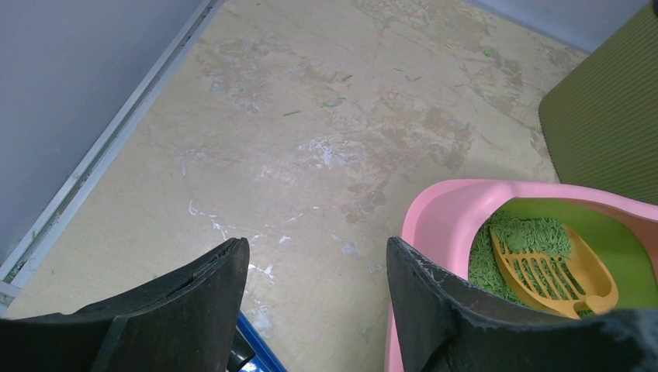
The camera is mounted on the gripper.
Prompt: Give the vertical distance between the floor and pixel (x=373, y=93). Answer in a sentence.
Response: Its height is 0 millimetres.

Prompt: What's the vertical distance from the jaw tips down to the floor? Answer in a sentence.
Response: The tips are 228 millimetres up.

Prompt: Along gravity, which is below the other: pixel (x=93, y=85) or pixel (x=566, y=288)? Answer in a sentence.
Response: It's pixel (x=93, y=85).

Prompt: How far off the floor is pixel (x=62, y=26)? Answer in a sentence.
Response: It's 90 millimetres up.

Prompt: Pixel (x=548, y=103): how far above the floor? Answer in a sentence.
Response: It's 20 millimetres up.

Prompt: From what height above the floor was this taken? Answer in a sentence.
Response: The camera is at 376 millimetres.

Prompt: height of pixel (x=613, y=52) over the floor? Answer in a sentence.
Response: It's 123 millimetres up.

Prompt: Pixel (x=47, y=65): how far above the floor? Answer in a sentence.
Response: Its height is 75 millimetres.

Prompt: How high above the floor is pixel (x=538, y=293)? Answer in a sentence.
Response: It's 53 millimetres up.

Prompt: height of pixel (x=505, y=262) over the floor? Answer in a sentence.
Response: It's 48 millimetres up.

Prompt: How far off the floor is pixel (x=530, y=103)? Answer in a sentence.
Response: Its height is 0 millimetres.

